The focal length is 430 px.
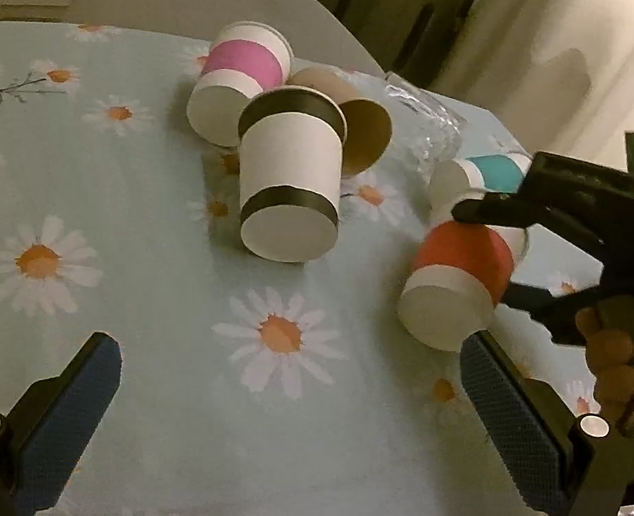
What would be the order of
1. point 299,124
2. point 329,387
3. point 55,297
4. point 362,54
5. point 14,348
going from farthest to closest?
point 362,54 → point 299,124 → point 329,387 → point 55,297 → point 14,348

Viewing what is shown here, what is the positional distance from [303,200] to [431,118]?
18.2 centimetres

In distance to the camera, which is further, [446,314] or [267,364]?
[446,314]

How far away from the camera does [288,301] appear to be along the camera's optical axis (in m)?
0.237

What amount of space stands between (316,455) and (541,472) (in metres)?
0.131

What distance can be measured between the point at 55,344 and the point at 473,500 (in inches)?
8.84

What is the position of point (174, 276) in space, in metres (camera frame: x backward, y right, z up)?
(-0.217, -0.075, -0.010)

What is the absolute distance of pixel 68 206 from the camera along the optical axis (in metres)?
0.214

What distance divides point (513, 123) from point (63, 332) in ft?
3.643

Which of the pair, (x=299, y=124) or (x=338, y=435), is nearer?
(x=338, y=435)

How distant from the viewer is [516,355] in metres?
0.280

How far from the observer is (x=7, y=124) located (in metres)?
0.228

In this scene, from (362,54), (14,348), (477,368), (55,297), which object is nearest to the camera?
(477,368)

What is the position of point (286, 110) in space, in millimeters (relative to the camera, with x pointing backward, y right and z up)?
(-245, -18, 88)

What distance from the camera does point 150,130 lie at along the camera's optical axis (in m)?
0.282

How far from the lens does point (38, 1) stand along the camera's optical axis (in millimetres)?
1026

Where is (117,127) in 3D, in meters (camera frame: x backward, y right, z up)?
(-0.270, -0.142, 0.091)

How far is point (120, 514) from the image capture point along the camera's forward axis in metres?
0.133

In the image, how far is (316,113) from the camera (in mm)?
250

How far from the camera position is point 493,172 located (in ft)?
1.055

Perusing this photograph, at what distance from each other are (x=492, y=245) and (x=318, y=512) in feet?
0.573

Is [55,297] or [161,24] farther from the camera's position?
[161,24]

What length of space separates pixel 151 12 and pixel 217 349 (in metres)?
0.526
